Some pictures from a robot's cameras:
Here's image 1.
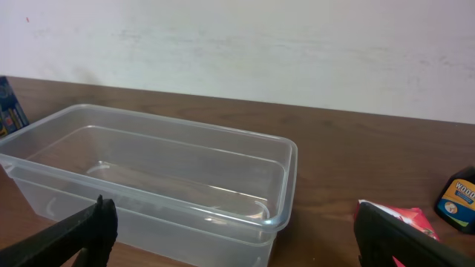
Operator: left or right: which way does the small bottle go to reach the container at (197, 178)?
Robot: left
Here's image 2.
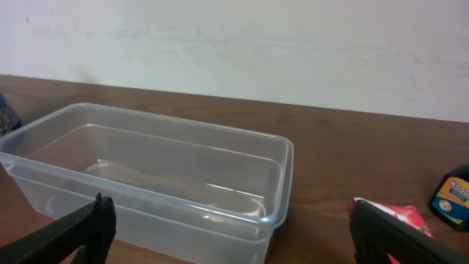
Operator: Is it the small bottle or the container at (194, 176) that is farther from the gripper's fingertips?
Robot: the small bottle
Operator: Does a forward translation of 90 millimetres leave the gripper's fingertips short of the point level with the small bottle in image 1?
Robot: yes
